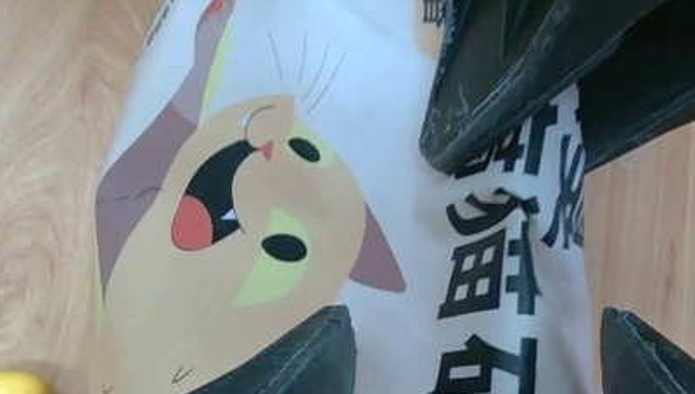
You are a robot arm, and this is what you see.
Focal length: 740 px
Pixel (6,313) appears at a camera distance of 26.5 cm.
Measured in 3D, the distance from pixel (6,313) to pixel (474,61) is 19.6 cm.
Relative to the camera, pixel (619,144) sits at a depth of 14.4 cm.
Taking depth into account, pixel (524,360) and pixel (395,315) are 3.4 cm apart.
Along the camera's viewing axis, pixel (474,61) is 13.8 cm out.
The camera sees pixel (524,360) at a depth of 12.7 cm.
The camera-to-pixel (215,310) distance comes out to 18.0 cm.
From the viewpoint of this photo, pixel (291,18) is 18.1 cm away.
